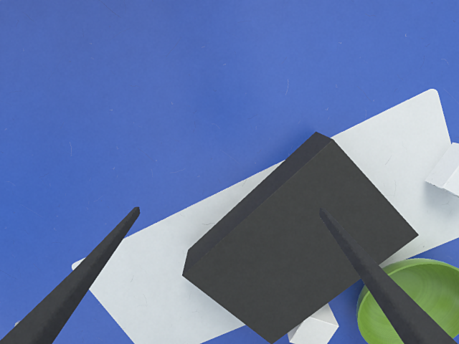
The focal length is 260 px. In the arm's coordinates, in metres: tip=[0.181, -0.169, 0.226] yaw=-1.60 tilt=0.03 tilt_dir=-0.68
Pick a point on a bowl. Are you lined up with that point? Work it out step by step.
Bowl: pixel (423, 289)
Where the gripper would land: (227, 146)
Gap right in the picture: about 0.302 m
Gap up in the picture: about -0.219 m
Picture right, in the arm's axes = (cos(yaw), sin(yaw)) = (cos(-1.60), sin(-1.60)) = (-0.029, -1.000)
Picture up, in the arm's axes = (-sin(yaw), cos(yaw)) = (1.000, -0.029)
Move = gap right * picture right + gap up * picture up = 0.302 * (-0.029, -1.000) + (-0.219) * (1.000, -0.029) = (-0.228, -0.296) m
Target = tip + move = (0.181, -0.169) + (-0.228, -0.296) = (-0.047, -0.465) m
Length of the move = sqrt((-0.228)^2 + (-0.296)^2) = 0.374 m
Lined up (within 0.02 m)? 0.374 >= 0.02, so no
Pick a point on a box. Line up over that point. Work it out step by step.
Box: pixel (290, 242)
Where the gripper would land: (227, 146)
Gap right in the picture: about 0.075 m
Gap up in the picture: about -0.105 m
Picture right, in the arm's axes = (cos(yaw), sin(yaw)) = (cos(-1.60), sin(-1.60)) = (-0.029, -1.000)
Picture up, in the arm's axes = (-sin(yaw), cos(yaw)) = (1.000, -0.029)
Move = gap right * picture right + gap up * picture up = 0.075 * (-0.029, -1.000) + (-0.105) * (1.000, -0.029) = (-0.107, -0.072) m
Target = tip + move = (0.181, -0.169) + (-0.107, -0.072) = (0.074, -0.241) m
Length of the move = sqrt((-0.107)^2 + (-0.072)^2) = 0.129 m
Lined up before the move (within 0.02 m)? 0.129 >= 0.02, so no
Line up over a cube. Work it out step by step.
Cube: pixel (315, 328)
Where the gripper would land: (227, 146)
Gap right in the picture: about 0.122 m
Gap up in the picture: about -0.244 m
Picture right, in the arm's axes = (cos(yaw), sin(yaw)) = (cos(-1.60), sin(-1.60)) = (-0.029, -1.000)
Picture up, in the arm's axes = (-sin(yaw), cos(yaw)) = (1.000, -0.029)
Move = gap right * picture right + gap up * picture up = 0.122 * (-0.029, -1.000) + (-0.244) * (1.000, -0.029) = (-0.248, -0.115) m
Target = tip + move = (0.181, -0.169) + (-0.248, -0.115) = (-0.067, -0.284) m
Length of the move = sqrt((-0.248)^2 + (-0.115)^2) = 0.273 m
Lined up before the move (within 0.02 m)? 0.273 >= 0.02, so no
